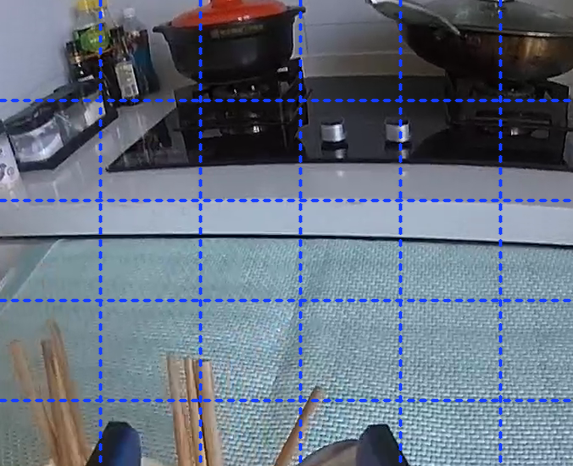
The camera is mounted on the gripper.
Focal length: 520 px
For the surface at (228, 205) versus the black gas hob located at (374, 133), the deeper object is the black gas hob located at (374, 133).
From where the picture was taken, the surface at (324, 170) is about 26.2 inches away.
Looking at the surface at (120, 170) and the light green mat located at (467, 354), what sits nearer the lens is the light green mat located at (467, 354).
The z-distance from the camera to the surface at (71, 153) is 33.9 inches.
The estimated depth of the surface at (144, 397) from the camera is 17.4 inches.
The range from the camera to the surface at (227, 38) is 30.1 inches.
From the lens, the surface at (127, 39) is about 41.0 inches away.
